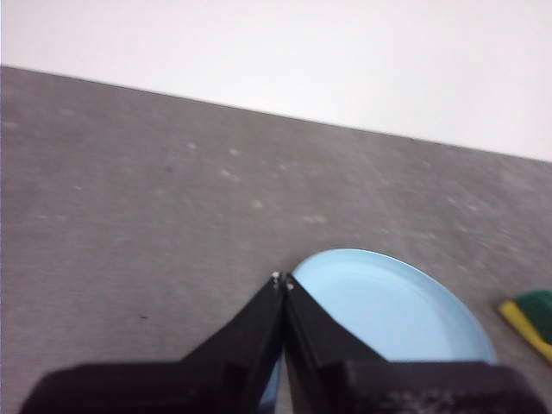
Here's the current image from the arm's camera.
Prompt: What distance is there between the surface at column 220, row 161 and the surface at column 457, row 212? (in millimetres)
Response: Around 392 mm.

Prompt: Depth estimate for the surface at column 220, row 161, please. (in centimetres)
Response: Around 57.5 cm.

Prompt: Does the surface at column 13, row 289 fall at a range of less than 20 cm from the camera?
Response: No.

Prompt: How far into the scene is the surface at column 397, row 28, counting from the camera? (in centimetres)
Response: Around 73.1 cm.

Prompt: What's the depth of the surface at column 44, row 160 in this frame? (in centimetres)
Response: Around 46.7 cm.

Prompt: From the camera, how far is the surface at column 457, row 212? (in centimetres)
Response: Around 64.4 cm.

